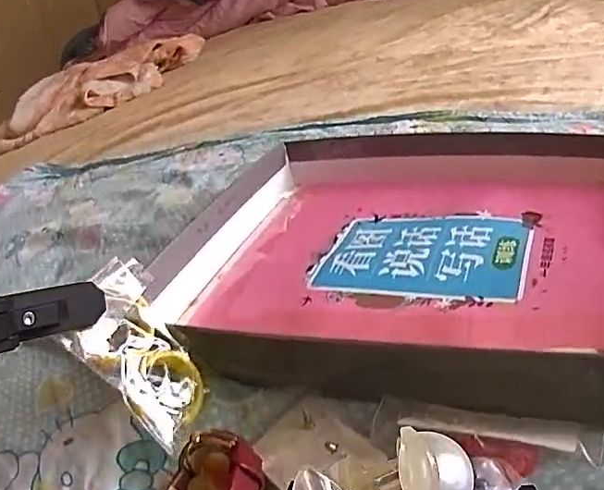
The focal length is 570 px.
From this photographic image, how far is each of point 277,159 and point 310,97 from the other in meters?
0.274

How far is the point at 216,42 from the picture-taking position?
4.745 feet

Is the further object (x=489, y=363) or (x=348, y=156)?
(x=348, y=156)

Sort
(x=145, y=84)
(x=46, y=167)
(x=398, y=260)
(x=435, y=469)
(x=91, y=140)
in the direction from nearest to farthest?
(x=435, y=469) < (x=398, y=260) < (x=46, y=167) < (x=91, y=140) < (x=145, y=84)

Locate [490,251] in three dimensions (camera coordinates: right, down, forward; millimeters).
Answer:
(106, 2, 311)

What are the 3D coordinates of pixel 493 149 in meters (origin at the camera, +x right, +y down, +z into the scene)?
(0.134, -0.072, 0.390)

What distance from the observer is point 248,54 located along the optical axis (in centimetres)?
112.3

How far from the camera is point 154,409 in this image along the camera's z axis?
24.3 cm

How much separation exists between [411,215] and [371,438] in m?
0.192

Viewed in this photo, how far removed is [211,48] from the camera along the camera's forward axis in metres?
1.376

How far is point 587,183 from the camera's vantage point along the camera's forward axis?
1.194 ft

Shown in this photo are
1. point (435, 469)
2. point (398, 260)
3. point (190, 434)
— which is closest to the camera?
point (435, 469)

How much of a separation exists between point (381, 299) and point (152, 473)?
0.150 meters

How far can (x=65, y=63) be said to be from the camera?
1.545 metres

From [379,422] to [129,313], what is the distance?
12.3 cm

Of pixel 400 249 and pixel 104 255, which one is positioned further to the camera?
pixel 104 255

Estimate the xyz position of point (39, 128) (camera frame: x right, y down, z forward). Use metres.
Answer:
(-0.573, -0.273, 1.128)

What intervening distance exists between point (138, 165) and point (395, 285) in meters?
0.429

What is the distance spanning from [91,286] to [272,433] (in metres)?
0.105

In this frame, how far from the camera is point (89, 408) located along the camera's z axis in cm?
30.1

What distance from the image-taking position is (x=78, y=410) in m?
0.302

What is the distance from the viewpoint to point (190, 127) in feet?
2.397
